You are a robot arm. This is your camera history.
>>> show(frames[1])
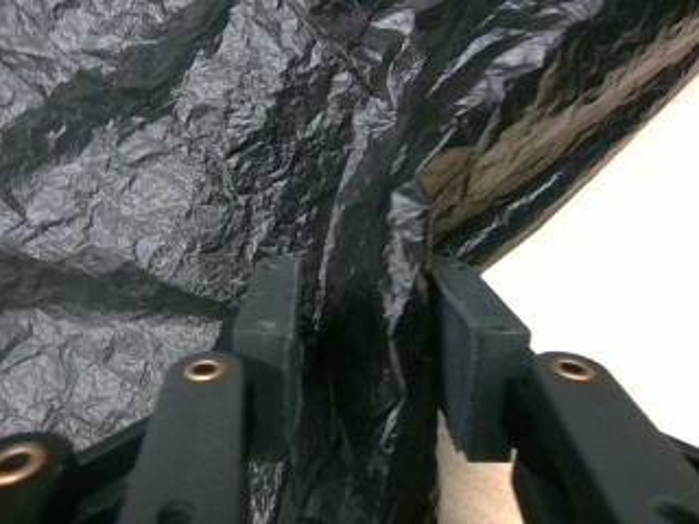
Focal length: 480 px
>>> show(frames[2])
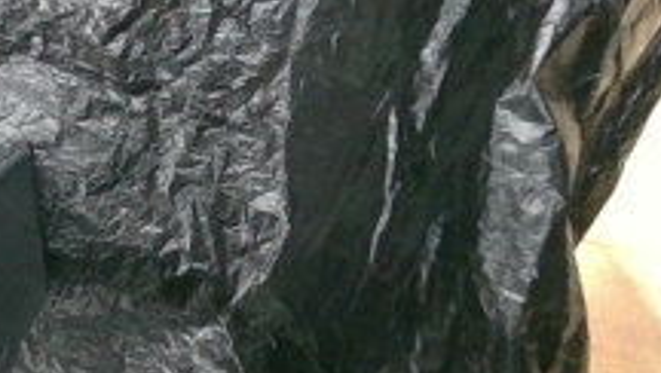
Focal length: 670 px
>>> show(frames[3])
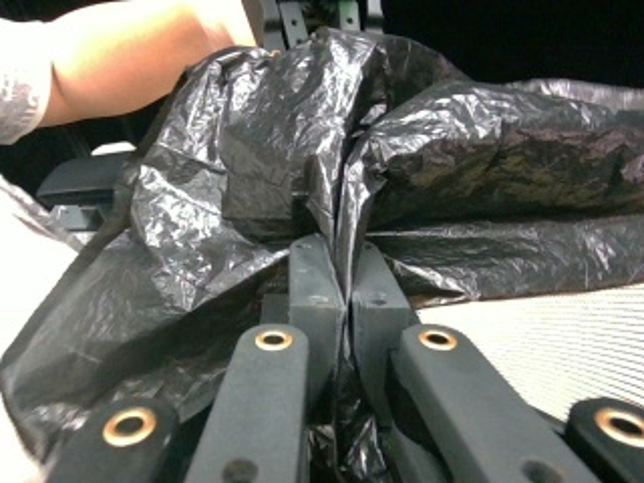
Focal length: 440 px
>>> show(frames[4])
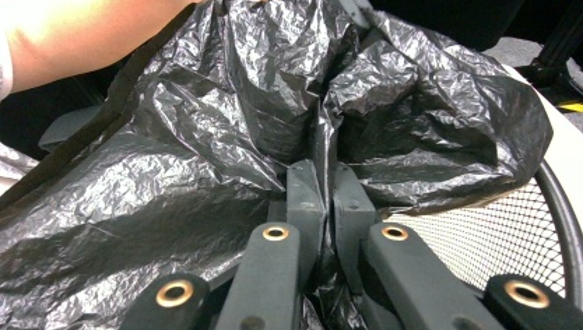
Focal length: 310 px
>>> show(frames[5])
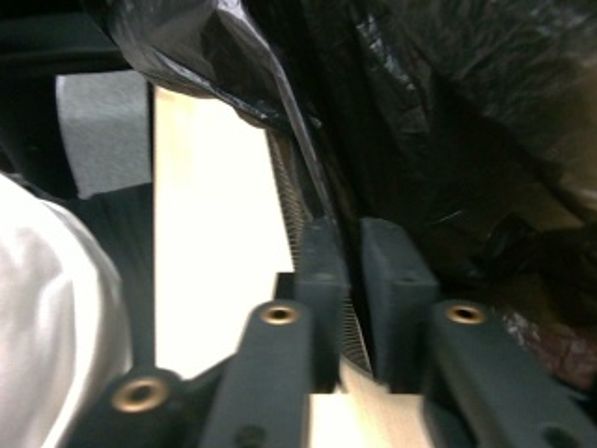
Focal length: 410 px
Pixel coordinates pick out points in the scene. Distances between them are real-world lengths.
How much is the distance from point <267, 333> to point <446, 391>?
2.9 centimetres.
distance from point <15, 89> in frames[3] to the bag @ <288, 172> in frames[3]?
43.7 centimetres.
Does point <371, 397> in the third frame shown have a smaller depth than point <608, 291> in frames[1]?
Yes.
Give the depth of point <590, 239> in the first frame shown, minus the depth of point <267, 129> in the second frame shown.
2.5 centimetres.
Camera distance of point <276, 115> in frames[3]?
11.5 centimetres.
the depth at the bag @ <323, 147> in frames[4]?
9.2 centimetres.
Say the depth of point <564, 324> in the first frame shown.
13.8 centimetres.
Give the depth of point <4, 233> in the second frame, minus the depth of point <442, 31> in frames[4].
-127.0 centimetres.
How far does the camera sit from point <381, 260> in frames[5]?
8.5 centimetres.
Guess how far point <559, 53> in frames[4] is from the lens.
132.7 centimetres.
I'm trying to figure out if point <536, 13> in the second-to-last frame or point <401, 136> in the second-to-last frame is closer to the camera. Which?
Point <401, 136> in the second-to-last frame.
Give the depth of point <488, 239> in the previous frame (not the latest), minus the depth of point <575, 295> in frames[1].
24.8 centimetres.
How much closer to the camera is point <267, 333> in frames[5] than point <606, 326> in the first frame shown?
7.1 centimetres.
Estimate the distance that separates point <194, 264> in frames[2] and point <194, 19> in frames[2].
5.3 centimetres.
